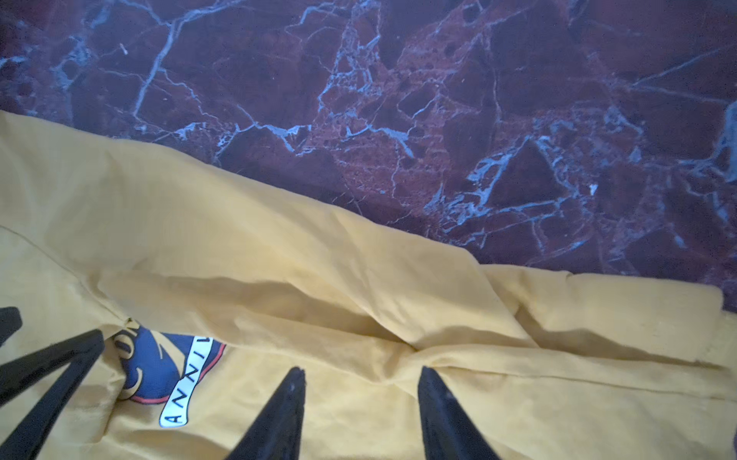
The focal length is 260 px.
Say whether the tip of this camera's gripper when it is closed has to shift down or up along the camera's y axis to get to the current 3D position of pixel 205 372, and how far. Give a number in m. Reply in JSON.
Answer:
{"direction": "down", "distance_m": 0.046}

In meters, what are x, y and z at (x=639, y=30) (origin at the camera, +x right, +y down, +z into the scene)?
(0.170, -0.115, 0.158)

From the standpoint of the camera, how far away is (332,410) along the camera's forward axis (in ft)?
0.585

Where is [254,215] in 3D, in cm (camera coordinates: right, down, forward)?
(-7.2, -1.0, 18.0)

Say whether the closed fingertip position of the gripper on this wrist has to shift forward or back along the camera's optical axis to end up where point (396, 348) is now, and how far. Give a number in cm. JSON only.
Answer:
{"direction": "forward", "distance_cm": 6.8}

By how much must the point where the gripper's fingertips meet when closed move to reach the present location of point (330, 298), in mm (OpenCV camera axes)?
(-19, -8, 82)

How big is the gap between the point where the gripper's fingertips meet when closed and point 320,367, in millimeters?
96

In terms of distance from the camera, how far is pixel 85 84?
23.2 centimetres

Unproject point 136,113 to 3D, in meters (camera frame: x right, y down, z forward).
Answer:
(-0.189, -0.095, 0.221)

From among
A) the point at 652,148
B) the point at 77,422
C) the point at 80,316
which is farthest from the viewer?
the point at 80,316

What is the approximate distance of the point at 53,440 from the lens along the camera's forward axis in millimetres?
195

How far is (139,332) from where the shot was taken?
20.8 centimetres

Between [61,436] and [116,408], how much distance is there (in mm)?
39

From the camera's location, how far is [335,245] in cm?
16.8

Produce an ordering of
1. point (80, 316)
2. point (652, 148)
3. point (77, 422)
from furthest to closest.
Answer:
point (80, 316), point (77, 422), point (652, 148)

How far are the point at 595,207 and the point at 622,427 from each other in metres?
0.115

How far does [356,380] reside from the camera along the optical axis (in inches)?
6.92

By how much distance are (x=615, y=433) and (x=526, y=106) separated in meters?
0.184

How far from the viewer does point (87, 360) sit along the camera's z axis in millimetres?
152

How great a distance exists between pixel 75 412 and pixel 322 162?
0.816 ft

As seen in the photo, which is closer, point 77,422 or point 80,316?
point 77,422

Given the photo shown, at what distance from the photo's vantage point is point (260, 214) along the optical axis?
17.8cm

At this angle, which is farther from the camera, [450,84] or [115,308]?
[115,308]

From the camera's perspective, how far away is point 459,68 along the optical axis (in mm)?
176

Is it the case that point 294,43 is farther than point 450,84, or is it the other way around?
point 294,43

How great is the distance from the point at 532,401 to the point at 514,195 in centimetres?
11.3

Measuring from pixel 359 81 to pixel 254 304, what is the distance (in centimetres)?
16.8
